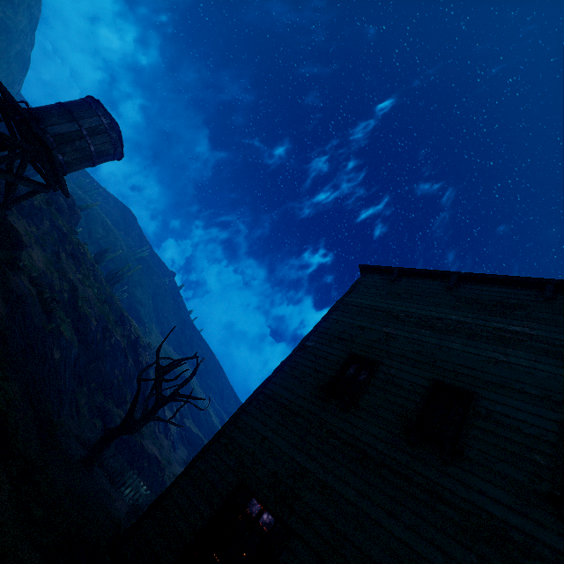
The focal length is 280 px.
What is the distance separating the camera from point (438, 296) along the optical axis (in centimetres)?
827

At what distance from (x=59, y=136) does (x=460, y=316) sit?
15.1 metres

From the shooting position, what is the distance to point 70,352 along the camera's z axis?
678 inches

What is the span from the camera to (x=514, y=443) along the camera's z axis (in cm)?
465

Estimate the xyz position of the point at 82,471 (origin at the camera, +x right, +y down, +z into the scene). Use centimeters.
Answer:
(-799, 756, 1128)

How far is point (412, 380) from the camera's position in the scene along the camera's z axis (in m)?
6.22

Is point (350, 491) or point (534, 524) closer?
point (534, 524)

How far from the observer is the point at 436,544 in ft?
12.9

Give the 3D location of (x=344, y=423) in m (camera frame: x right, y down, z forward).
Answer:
(1.30, 2.95, 5.89)

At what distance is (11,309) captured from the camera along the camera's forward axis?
10477 mm

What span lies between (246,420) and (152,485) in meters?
19.0

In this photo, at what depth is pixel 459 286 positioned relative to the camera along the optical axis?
832 cm

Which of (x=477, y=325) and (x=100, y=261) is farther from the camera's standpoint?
(x=100, y=261)

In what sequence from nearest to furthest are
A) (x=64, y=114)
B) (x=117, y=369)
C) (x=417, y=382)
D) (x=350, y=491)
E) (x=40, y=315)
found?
(x=350, y=491) → (x=417, y=382) → (x=64, y=114) → (x=40, y=315) → (x=117, y=369)

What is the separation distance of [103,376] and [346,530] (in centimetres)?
2276

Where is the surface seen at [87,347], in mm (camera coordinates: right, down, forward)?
(-14169, 4787, 20562)

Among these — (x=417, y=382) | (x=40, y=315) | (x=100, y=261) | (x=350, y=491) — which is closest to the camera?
(x=350, y=491)

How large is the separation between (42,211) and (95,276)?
7.39 metres

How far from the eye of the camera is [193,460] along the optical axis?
6.24 meters

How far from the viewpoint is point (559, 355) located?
565cm

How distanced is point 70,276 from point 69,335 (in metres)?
7.65

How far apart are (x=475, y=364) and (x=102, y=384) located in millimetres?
24240
